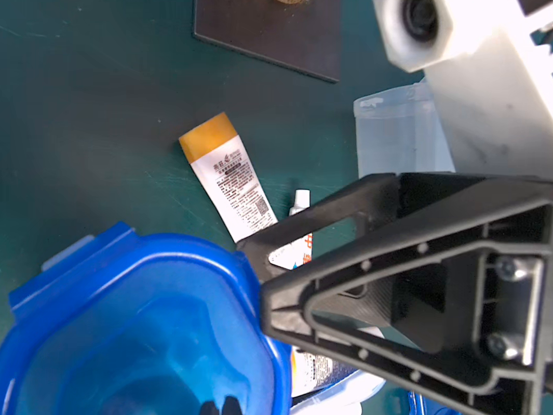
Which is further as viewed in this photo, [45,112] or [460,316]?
[45,112]

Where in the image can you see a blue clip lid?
(125, 355)

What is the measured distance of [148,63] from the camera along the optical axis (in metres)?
0.229

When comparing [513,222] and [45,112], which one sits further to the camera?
[45,112]

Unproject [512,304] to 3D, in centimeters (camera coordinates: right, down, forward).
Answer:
(6.4, 2.5, 11.0)

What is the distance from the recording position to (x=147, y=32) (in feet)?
0.752

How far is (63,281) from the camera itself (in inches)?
3.29

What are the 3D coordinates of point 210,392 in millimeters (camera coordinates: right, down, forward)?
(-22, 55, 109)

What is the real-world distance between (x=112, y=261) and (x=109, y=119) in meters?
0.156

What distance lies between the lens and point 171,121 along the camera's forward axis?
237mm

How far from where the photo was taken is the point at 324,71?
317 mm

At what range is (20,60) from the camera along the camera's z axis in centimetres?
18.4

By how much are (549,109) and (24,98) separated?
0.783 ft

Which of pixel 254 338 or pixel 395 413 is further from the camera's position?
pixel 395 413

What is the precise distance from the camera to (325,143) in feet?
1.043

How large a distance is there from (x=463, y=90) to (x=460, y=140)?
0.064 feet

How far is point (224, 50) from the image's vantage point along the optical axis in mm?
263

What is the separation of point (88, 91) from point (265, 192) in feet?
0.474
